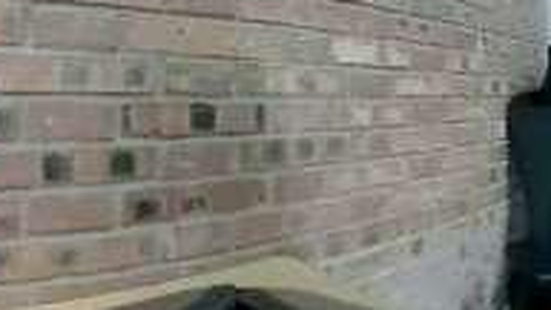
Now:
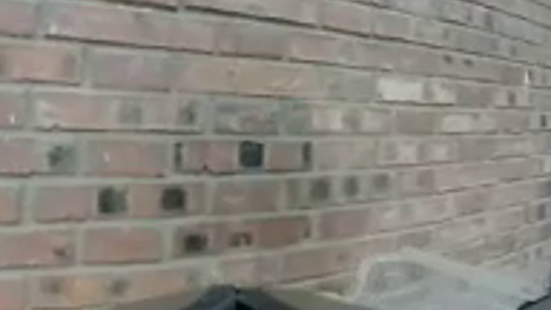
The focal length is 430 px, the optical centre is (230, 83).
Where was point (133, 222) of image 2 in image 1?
[80, 189]
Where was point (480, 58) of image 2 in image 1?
[435, 23]
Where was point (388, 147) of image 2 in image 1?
[343, 110]
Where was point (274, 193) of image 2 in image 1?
[226, 156]
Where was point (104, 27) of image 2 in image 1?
out of view
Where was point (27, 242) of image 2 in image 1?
out of view
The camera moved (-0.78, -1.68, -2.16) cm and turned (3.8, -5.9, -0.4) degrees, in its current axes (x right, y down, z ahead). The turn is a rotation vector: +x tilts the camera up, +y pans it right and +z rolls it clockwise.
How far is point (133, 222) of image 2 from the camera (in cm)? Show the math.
In image 1: (80, 189)
Lens distortion: too large to triangulate
Estimated depth ≈ 55.9 cm
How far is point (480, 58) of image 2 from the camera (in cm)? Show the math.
In image 1: (435, 23)
Lens distortion: too large to triangulate
Estimated depth ≈ 90.9 cm
